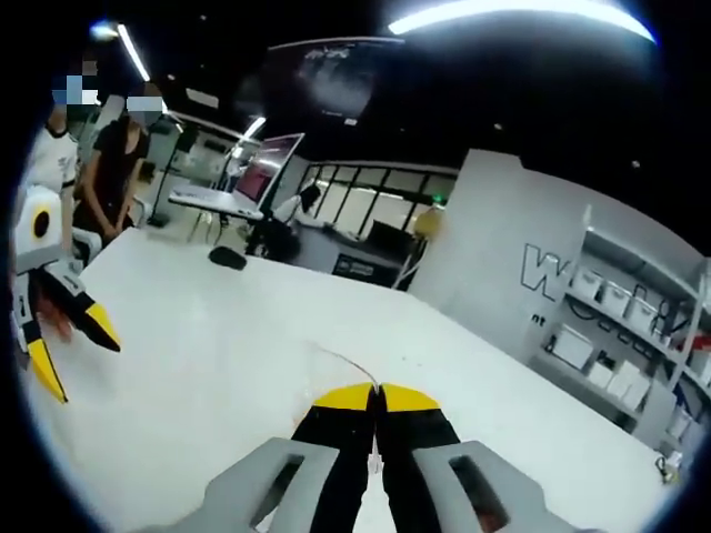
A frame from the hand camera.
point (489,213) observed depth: 98.3 in
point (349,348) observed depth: 15.9 in
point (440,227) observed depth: 112.5 in
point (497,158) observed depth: 97.2 in
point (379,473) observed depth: 6.6 in
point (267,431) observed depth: 6.6 in
